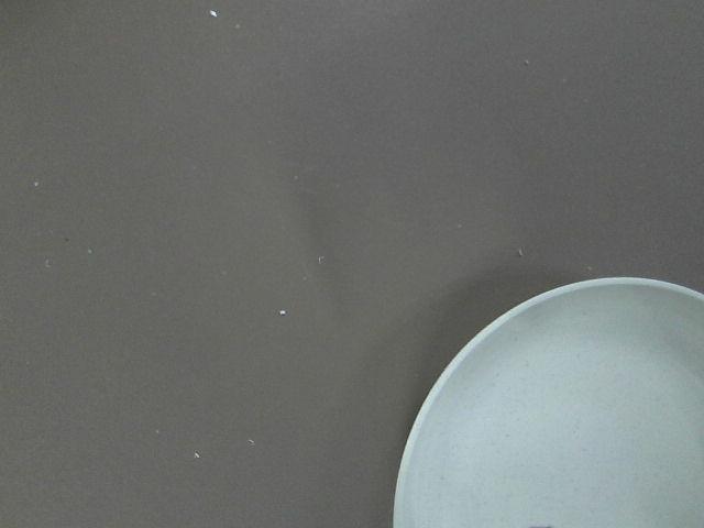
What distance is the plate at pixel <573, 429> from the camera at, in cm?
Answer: Around 23.5 centimetres
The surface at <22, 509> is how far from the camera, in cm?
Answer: Around 21.1 centimetres
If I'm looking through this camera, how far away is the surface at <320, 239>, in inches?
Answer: Around 9.0 inches
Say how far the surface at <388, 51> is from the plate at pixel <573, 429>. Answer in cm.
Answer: Around 19.3 centimetres
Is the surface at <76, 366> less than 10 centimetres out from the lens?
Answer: No
